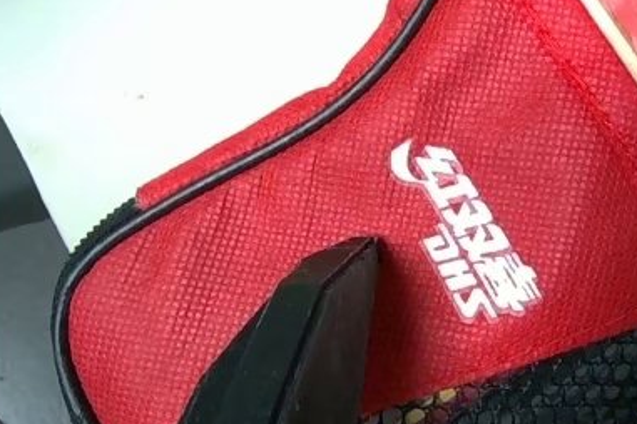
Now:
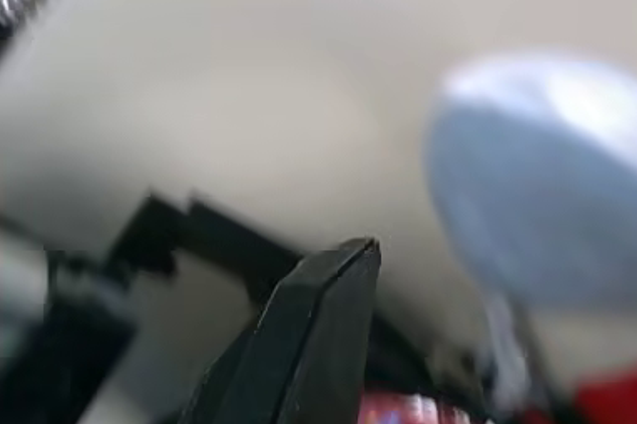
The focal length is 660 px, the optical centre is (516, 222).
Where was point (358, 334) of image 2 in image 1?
on the gripper
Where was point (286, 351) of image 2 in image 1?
on the gripper
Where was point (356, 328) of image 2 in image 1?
on the gripper
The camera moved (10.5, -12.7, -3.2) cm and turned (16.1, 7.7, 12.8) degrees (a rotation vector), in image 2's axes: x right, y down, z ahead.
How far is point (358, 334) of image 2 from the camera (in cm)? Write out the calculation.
Match in image 1: it moves with the camera, so can't triangulate
Depth by eye ≈ 11.3 cm
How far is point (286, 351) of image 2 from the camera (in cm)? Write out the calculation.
Match in image 1: it moves with the camera, so can't triangulate
Depth by eye ≈ 8.8 cm
